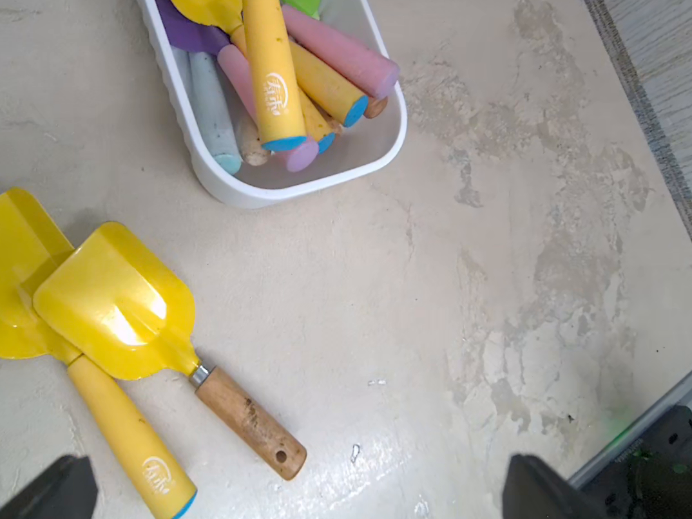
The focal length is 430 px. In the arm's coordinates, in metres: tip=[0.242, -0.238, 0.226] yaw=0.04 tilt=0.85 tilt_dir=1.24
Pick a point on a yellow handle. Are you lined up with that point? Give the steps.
Yellow handle: pixel (164, 485)
Going straight down, the gripper lands at: (178, 412)
Error right in the image ≈ -0.008 m
Error up in the image ≈ -0.034 m
Image right, in the arm's axes = (cos(yaw), sin(yaw)) = (cos(0.04), sin(0.04)) = (0.999, 0.040)
Image up, in the arm's axes = (-sin(yaw), cos(yaw)) = (-0.040, 0.999)
Move = error right × image right + error up × image up = -0.008 × (0.999, 0.040) + (-0.034) × (-0.040, 0.999) = (-0.007, -0.034) m
New position = tip + move = (0.242, -0.238) + (-0.007, -0.034) = (0.235, -0.272) m
Distance to move = √((-0.007)² + (-0.034)²) = 0.035 m
Lined up (within 0.02 m)? 0.035 ≥ 0.02, so no
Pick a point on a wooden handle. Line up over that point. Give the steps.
Wooden handle: pixel (225, 396)
Going straight down, the gripper lands at: (178, 412)
Error right in the image ≈ 0.025 m
Error up in the image ≈ 0.009 m
Image right, in the arm's axes = (cos(yaw), sin(yaw)) = (cos(0.04), sin(0.04)) = (0.999, 0.040)
Image up, in the arm's axes = (-sin(yaw), cos(yaw)) = (-0.040, 0.999)
Move = error right × image right + error up × image up = 0.025 × (0.999, 0.040) + 0.009 × (-0.040, 0.999) = (0.025, 0.010) m
New position = tip + move = (0.242, -0.238) + (0.025, 0.010) = (0.267, -0.228) m
Distance to move = √(0.025² + 0.010²) = 0.027 m
Lined up before the move (within 0.02 m)? 0.027 ≥ 0.02, so no
